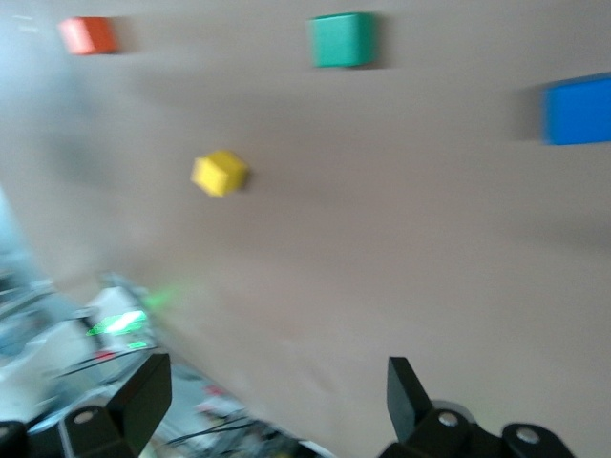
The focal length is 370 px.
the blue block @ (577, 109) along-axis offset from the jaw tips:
0.150 m.
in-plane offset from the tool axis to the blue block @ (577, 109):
0.232 m to the right, 0.142 m up.
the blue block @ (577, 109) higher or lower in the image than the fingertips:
Higher.
